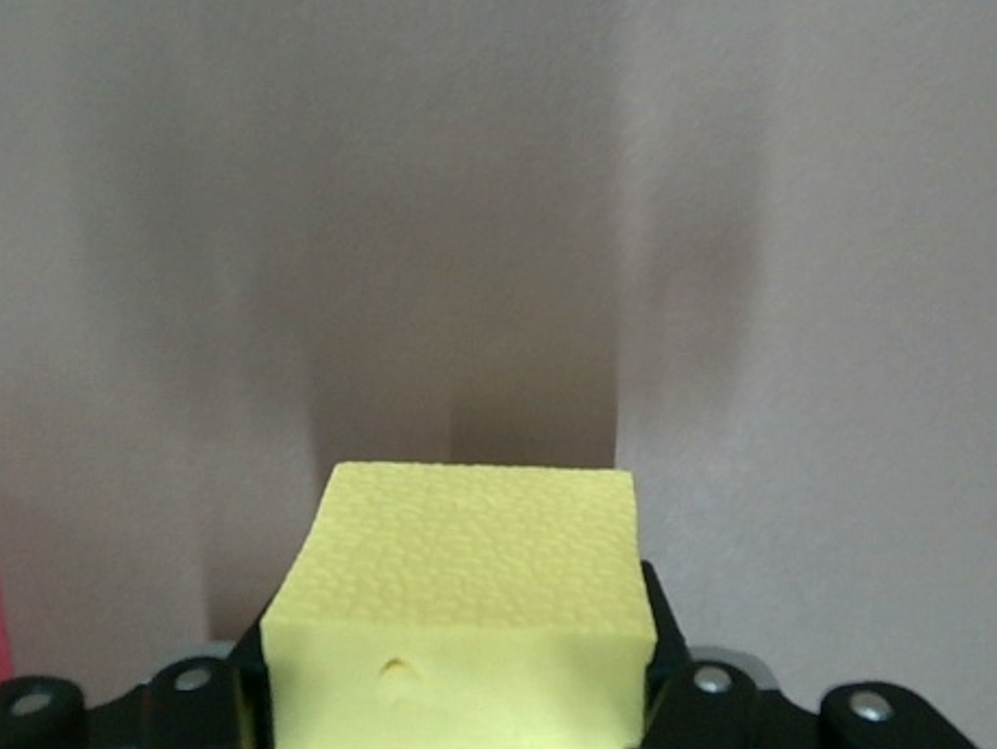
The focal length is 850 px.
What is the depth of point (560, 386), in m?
0.186
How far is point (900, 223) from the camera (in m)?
0.176
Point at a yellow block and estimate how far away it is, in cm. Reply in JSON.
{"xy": [460, 636], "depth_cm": 11.8}
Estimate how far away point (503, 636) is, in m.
0.118
